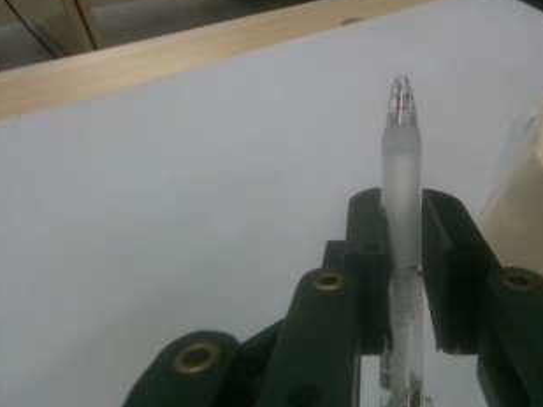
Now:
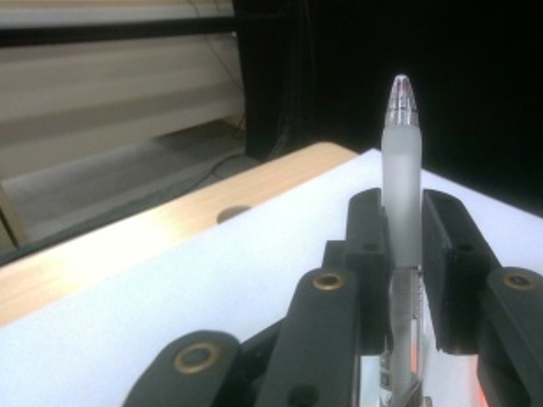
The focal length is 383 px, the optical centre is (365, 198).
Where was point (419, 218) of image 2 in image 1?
moved
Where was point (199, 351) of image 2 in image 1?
on the gripper
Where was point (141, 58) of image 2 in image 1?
out of view
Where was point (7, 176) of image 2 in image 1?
[95, 5]
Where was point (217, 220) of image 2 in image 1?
[340, 26]
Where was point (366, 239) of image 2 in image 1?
on the gripper
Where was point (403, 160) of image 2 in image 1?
moved
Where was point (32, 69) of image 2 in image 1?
out of view
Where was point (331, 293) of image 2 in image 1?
on the gripper
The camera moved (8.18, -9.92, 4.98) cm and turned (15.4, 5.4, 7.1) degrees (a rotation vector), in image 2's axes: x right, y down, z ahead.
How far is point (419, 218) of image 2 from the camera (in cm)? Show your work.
In image 1: it moved, so can't triangulate
Estimated depth ≈ 9.5 cm
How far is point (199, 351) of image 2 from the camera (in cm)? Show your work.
In image 1: it moves with the camera, so can't triangulate
Estimated depth ≈ 5.8 cm
